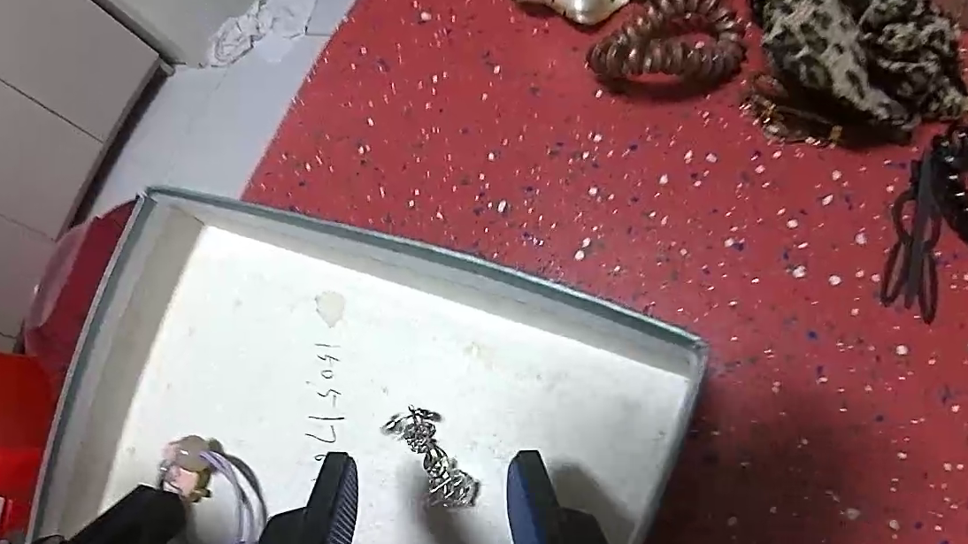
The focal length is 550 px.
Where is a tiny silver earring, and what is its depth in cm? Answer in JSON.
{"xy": [450, 485], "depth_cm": 15.2}
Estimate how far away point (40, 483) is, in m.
0.185
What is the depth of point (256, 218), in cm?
17.3
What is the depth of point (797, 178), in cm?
13.6
